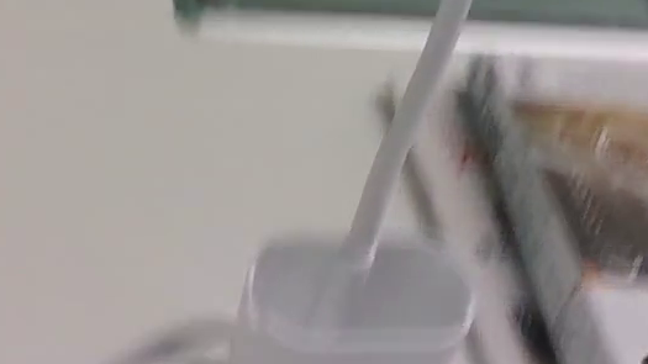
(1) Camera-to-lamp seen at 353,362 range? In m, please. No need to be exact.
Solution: 0.32 metres
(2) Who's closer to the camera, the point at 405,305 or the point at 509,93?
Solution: the point at 405,305
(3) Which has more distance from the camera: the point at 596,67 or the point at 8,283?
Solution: the point at 596,67
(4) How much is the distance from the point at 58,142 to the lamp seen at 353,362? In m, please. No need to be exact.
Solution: 0.18 metres
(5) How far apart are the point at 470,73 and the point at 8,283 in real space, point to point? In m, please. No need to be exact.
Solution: 0.22 metres
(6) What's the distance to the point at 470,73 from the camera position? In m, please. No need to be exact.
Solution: 0.49 metres
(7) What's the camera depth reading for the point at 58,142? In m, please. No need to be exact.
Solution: 0.44 metres
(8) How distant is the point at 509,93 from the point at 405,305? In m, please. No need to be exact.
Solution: 0.16 metres
